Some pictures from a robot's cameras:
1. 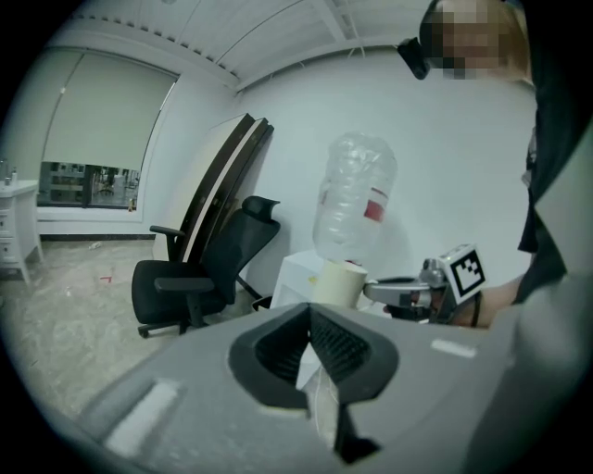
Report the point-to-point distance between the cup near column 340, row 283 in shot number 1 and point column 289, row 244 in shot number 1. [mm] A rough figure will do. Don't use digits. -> eight hundred thirty-six millimetres
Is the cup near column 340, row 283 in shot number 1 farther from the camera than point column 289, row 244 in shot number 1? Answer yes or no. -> no
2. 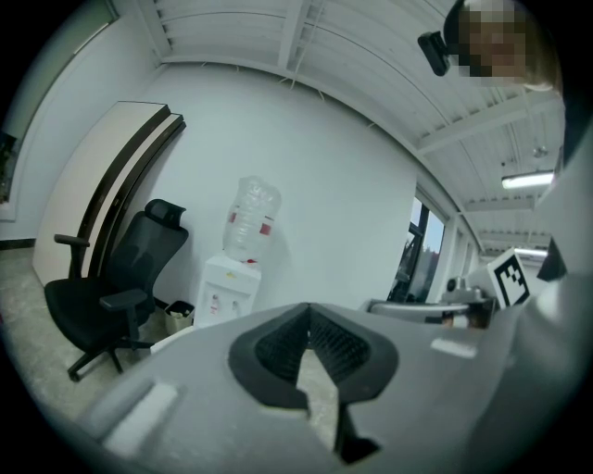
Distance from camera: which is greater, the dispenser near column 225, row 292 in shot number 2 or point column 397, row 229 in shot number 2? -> point column 397, row 229 in shot number 2
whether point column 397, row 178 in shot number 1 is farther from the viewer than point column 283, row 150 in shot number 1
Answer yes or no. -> no
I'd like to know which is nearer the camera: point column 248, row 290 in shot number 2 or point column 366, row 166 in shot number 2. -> point column 248, row 290 in shot number 2
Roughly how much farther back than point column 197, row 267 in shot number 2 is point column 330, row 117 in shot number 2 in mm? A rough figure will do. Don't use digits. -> two hundred thirty-eight millimetres
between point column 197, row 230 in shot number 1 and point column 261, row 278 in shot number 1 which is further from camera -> point column 261, row 278 in shot number 1
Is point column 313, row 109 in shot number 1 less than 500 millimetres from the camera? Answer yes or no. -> no
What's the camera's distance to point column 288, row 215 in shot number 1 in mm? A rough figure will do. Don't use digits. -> one thousand forty-three millimetres
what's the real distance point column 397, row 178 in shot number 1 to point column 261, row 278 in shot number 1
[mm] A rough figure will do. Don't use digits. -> one thousand two hundred forty-six millimetres
